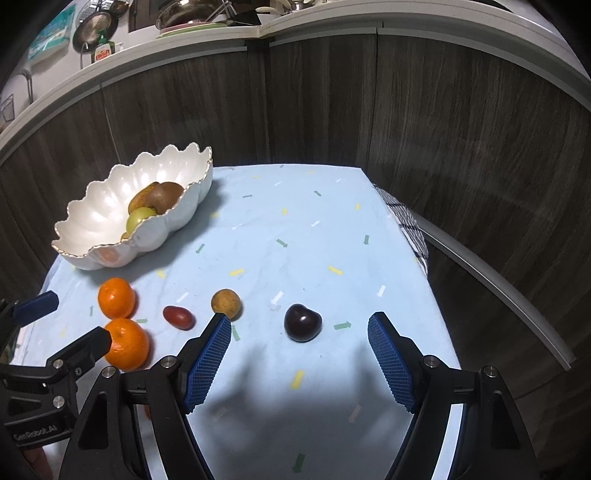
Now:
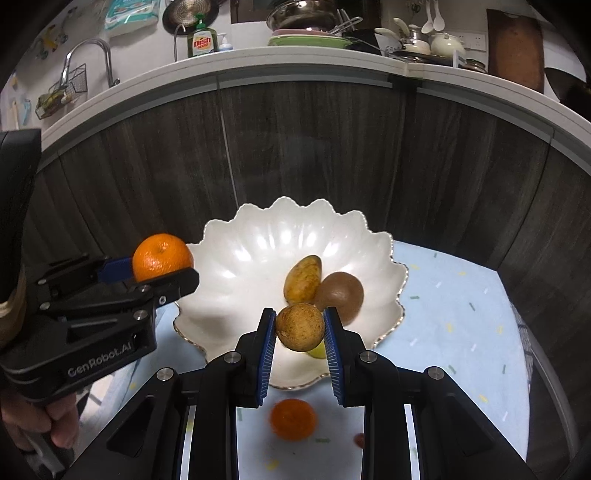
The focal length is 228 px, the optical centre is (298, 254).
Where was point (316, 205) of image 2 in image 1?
[166, 151]
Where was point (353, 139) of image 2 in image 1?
[216, 102]
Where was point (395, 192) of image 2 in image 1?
[271, 141]
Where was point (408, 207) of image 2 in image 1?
[282, 150]
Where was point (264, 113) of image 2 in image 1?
[136, 99]
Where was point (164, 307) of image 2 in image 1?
[62, 257]
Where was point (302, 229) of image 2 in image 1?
[156, 170]
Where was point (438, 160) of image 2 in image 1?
[293, 96]
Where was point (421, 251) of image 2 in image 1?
[268, 166]
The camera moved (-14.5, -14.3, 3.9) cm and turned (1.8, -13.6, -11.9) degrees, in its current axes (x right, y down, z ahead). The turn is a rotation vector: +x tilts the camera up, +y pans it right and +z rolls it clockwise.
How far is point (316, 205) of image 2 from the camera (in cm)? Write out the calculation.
In image 1: (166, 151)
Lens distortion: too large to triangulate
Depth: about 35.5 cm
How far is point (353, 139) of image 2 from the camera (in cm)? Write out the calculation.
In image 1: (216, 102)
Lens distortion: too large to triangulate
Depth: about 48.3 cm
